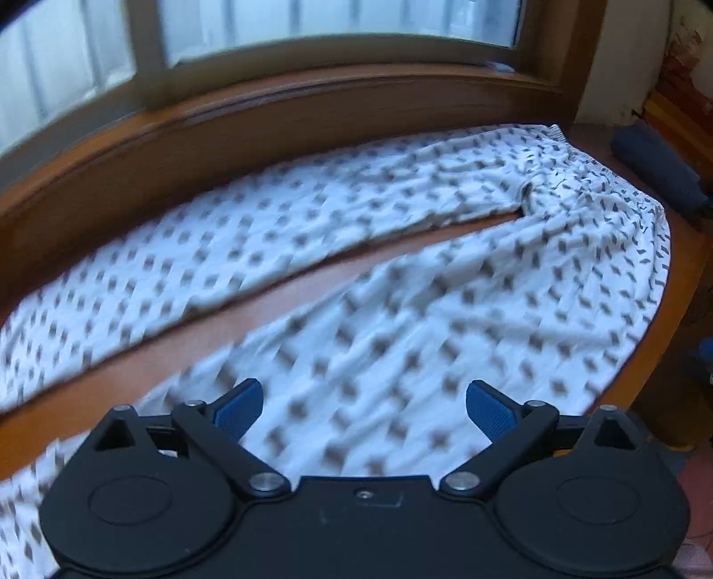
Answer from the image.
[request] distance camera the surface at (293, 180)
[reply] Depth: 333 mm.
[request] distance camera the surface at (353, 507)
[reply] Depth: 51 mm.
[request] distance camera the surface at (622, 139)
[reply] Depth: 470 mm.
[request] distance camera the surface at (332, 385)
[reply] Depth: 195 mm.
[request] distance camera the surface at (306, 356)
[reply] Depth: 206 mm.
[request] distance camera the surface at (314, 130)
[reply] Depth: 354 mm.
